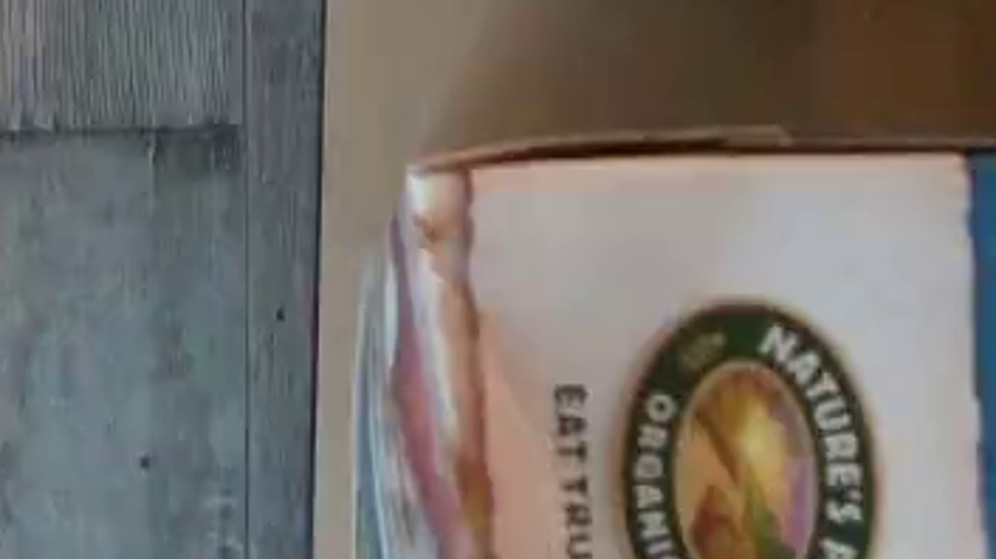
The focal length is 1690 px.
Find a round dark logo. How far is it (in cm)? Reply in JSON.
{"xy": [746, 464], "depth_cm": 14.0}
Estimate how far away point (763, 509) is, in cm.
14.0
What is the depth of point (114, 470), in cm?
40.8
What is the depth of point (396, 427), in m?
0.200
